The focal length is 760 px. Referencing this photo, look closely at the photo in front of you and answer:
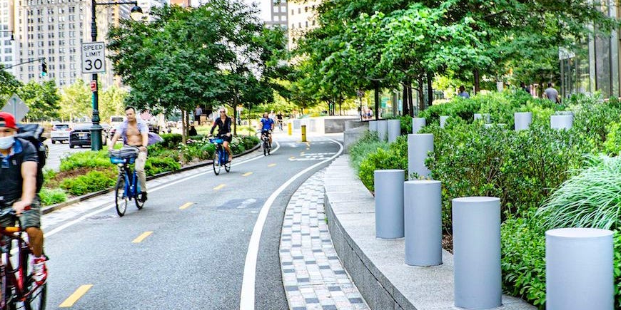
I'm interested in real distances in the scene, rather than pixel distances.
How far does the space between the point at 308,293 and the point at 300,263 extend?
1.70m

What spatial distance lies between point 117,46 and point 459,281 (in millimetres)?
40154

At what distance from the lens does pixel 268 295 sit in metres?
7.87

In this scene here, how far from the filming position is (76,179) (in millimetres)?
18757

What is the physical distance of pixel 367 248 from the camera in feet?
25.2

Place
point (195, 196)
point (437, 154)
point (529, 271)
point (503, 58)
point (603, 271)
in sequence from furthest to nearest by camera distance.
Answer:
1. point (503, 58)
2. point (195, 196)
3. point (437, 154)
4. point (529, 271)
5. point (603, 271)

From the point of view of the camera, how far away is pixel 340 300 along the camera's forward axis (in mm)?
7522

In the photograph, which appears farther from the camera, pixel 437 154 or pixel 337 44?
pixel 337 44

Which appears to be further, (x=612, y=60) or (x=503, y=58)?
(x=612, y=60)

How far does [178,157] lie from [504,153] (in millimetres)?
22225

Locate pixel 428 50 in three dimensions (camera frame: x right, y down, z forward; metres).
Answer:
(3.48, -3.08, 22.78)

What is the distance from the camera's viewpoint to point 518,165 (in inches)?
297

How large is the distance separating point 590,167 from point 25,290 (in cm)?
491

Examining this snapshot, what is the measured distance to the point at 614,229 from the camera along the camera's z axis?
5.40 meters

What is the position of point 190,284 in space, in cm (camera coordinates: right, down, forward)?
(-134, 146, 846)

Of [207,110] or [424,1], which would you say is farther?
[207,110]

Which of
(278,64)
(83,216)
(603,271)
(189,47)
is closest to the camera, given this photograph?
(603,271)

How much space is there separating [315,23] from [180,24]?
6.74m

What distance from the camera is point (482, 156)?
7.87 meters

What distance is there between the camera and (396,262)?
6.93 meters

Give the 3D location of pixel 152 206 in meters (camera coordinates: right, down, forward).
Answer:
(-3.38, 1.10, 16.11)

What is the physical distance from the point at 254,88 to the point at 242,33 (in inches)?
119

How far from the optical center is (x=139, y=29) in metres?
41.9
